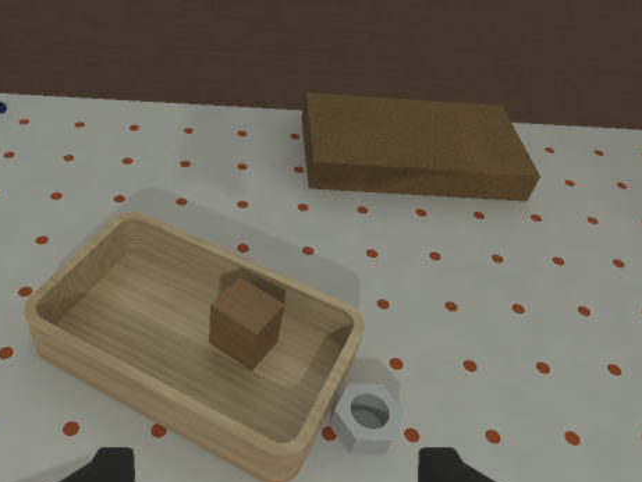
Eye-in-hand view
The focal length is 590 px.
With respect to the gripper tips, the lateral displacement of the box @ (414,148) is 10.9 cm right.
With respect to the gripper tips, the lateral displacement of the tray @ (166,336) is 6.2 cm left.
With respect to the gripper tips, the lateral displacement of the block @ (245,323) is 1.5 cm left.
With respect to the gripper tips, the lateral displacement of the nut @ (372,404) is 5.4 cm right.
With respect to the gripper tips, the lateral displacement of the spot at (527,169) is 19.3 cm right.
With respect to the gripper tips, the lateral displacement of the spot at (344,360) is 3.7 cm right.
